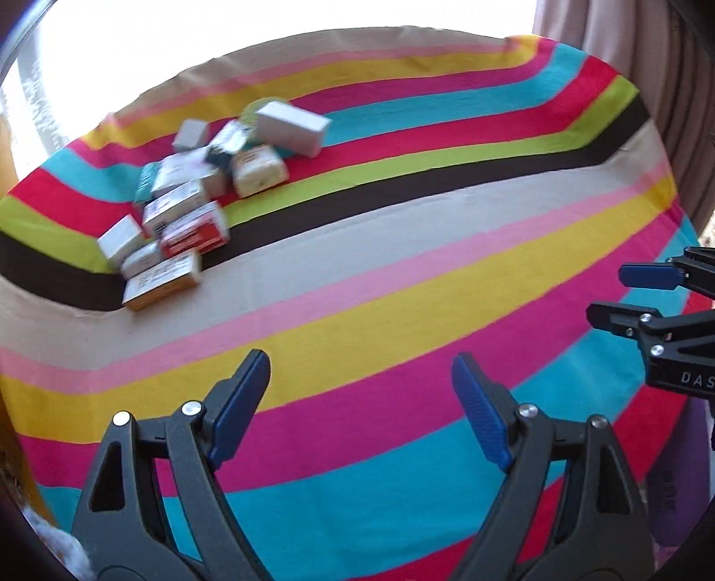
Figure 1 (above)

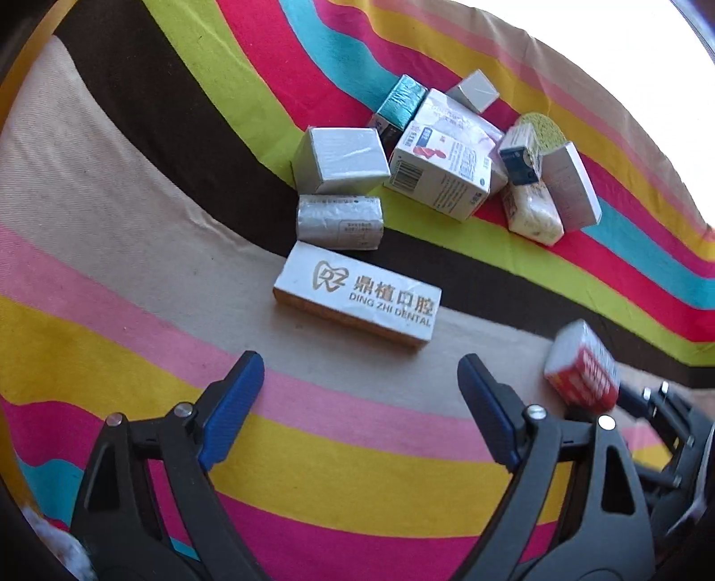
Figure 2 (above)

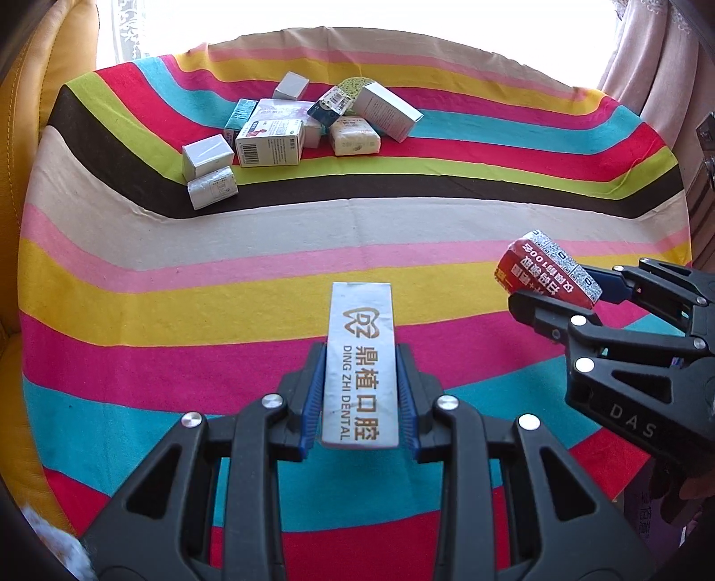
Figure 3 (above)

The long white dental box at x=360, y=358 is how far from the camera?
0.113m.
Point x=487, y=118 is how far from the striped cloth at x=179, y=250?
0.468m.
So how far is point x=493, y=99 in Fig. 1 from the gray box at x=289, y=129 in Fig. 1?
0.333m.
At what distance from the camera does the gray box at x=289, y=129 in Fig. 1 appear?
0.273m.
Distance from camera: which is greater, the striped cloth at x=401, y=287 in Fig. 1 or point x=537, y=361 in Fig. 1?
The striped cloth at x=401, y=287 in Fig. 1.
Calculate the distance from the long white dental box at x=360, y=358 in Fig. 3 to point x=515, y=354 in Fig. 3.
0.109m.
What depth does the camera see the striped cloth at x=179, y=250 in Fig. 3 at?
0.188m.
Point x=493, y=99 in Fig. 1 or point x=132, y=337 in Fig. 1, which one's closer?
Point x=132, y=337 in Fig. 1.
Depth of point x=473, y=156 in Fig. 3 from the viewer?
0.322m.
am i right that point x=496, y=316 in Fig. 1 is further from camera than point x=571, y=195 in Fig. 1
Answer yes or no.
No.
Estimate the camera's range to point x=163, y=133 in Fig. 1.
0.273m.
